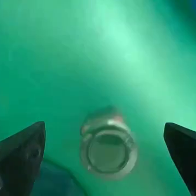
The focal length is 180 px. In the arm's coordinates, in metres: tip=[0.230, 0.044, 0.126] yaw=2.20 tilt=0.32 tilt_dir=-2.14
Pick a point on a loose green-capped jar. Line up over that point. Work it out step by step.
Loose green-capped jar: at (108, 148)
Where the gripper would land: (108, 121)
Error right in the picture ~ -0.001 m
Error up in the picture ~ -0.020 m
Picture right, in the arm's axes = (cos(yaw), sin(yaw)) = (cos(2.20), sin(2.20)) = (-0.589, 0.808)
Picture up, in the arm's axes = (-sin(yaw), cos(yaw)) = (-0.808, -0.589)
Move = error right * picture right + error up * picture up = -0.001 * (-0.589, 0.808) + (-0.020) * (-0.808, -0.589) = (0.017, 0.011) m
Target = tip + move = (0.230, 0.044) + (0.017, 0.011) = (0.247, 0.055) m
Length of the move = sqrt(0.017**2 + 0.011**2) = 0.02025 m
Lined up before moving (within 0.02 m)? 0.02025 >= 0.02, so no
